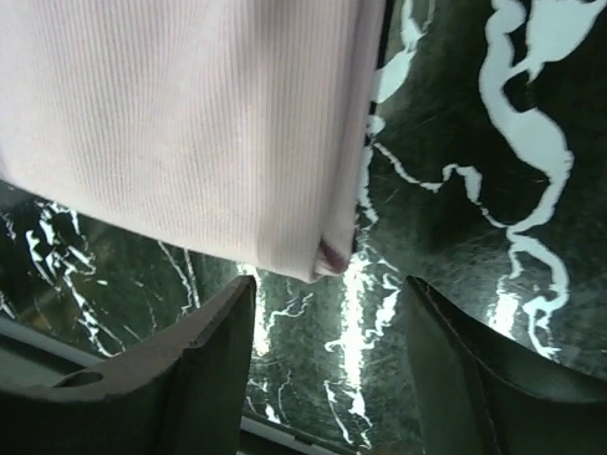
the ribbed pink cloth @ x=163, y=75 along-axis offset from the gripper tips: 4 cm.
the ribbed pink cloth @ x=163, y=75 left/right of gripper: Left.
